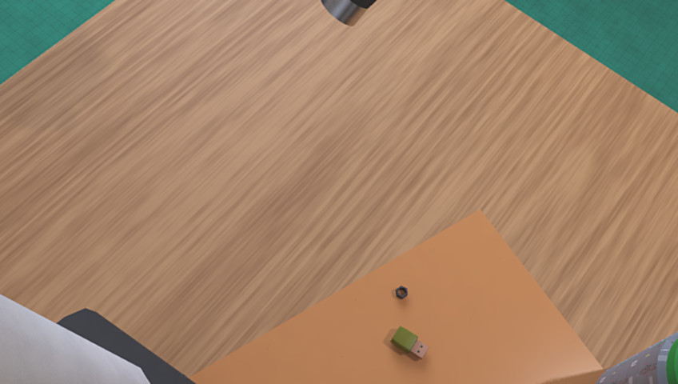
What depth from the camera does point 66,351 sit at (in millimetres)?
265

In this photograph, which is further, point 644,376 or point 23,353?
point 644,376

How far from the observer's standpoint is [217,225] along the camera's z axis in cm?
65.0

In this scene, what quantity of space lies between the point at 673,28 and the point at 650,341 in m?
1.39

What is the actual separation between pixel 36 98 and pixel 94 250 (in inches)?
6.70

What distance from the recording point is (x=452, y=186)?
699 mm

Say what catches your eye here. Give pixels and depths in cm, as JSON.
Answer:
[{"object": "plug", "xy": [408, 342], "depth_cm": 61.0}]

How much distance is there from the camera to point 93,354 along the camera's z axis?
31.2 cm

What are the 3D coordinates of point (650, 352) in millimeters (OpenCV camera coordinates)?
(233, 120, 540)

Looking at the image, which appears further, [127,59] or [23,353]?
[127,59]

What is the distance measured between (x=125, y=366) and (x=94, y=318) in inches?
3.21

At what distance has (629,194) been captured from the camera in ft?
2.36

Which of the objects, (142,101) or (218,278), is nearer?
(218,278)

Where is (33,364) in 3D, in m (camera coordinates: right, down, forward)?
(-0.096, 0.054, 0.228)

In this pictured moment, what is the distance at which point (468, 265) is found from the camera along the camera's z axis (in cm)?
66.1

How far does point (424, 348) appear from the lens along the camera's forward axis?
2.009 ft

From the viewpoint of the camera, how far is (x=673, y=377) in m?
0.50

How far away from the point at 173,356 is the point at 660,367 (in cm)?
37.3
